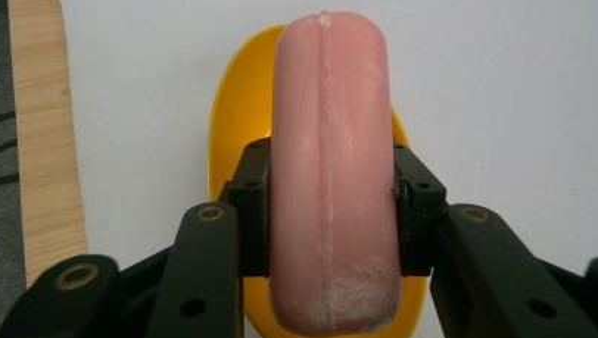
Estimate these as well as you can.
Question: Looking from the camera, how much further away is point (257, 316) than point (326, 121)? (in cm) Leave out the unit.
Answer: 3

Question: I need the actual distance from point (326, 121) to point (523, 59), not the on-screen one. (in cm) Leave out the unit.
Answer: 19

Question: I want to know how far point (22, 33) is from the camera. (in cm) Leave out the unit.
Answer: 20

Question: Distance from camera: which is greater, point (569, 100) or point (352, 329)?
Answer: point (569, 100)

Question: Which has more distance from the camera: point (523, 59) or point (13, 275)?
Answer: point (13, 275)

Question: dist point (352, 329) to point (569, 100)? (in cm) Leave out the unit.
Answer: 21

